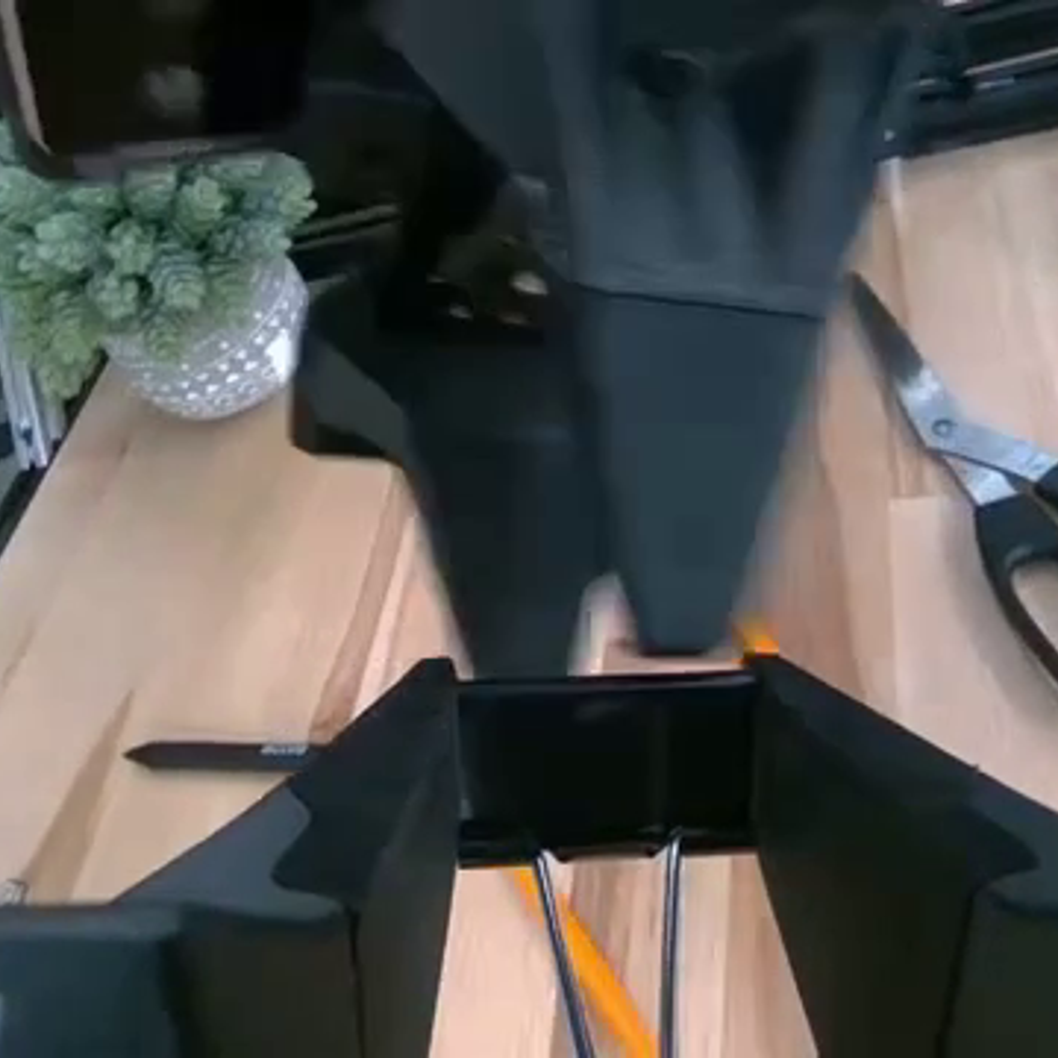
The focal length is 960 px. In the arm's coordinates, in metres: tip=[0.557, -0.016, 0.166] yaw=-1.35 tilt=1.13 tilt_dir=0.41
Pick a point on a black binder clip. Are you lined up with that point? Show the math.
Black binder clip: pixel (603, 756)
Where the gripper would land if it went straight down: (604, 691)
Gap right in the image ≈ 0.000 m
Gap up in the image ≈ -0.010 m
Image right, in the arm's axes = (cos(yaw), sin(yaw)) = (cos(-1.35), sin(-1.35)) = (0.219, -0.976)
Image up, in the arm's axes = (-sin(yaw), cos(yaw)) = (0.976, 0.219)
Move = gap right · image right + gap up · image up = 0.000 · (0.219, -0.976) + (-0.010) · (0.976, 0.219) = (-0.010, -0.002) m
Target = tip + move = (0.557, -0.016) + (-0.010, -0.002) = (0.547, -0.018) m
Length of the move = √((-0.010)² + (-0.002)²) = 0.010 m
Lined up (within 0.02 m)? 0.010 < 0.02, so yes
